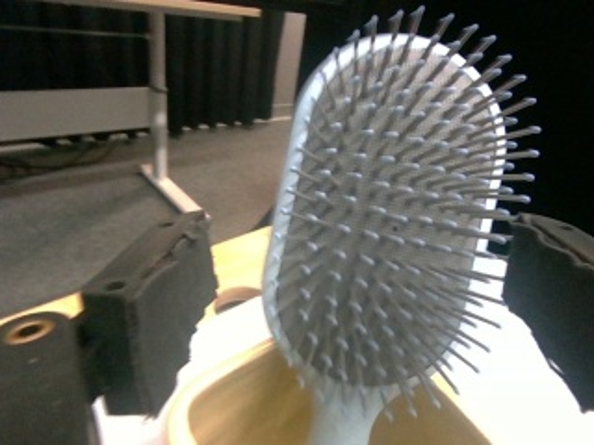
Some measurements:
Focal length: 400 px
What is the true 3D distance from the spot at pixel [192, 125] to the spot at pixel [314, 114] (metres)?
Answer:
About 2.353 metres.
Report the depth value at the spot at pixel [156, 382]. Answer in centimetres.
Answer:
About 7.3 centimetres.
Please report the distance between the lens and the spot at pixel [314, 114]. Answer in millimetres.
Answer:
About 98 millimetres.
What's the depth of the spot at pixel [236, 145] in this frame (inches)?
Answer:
About 88.7 inches.
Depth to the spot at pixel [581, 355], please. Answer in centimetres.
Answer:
About 7.2 centimetres.
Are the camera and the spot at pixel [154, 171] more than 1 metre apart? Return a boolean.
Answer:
True
